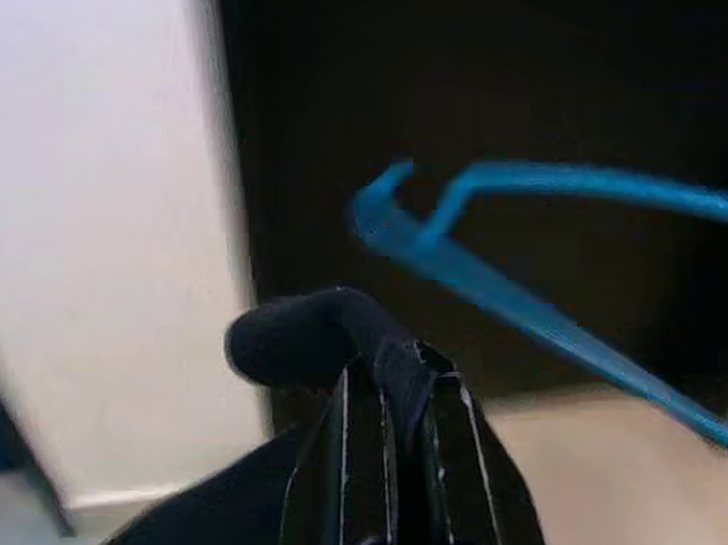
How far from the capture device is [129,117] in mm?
547

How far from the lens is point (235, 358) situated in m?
0.140

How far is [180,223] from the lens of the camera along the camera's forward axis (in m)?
0.627

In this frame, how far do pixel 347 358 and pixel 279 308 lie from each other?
24 mm

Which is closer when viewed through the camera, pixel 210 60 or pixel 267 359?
pixel 267 359

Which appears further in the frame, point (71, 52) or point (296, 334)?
point (71, 52)

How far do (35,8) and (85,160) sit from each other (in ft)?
0.467

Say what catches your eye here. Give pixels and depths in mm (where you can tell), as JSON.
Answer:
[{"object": "hanger", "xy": [560, 330]}, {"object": "black cloth", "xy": [315, 336], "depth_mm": 121}]

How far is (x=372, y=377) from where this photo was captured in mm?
93

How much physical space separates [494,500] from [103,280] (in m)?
0.662

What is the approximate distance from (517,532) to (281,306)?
0.239 ft

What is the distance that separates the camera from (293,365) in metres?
0.127

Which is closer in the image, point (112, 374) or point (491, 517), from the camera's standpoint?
point (491, 517)

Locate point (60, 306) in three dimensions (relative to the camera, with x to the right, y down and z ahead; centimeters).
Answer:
(-34.9, 3.9, 67.5)

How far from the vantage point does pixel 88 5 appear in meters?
0.481

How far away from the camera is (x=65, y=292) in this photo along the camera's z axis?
2.172ft

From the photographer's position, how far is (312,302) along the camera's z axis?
0.123 metres

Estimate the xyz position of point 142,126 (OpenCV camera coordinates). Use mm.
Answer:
(-210, -138, 554)
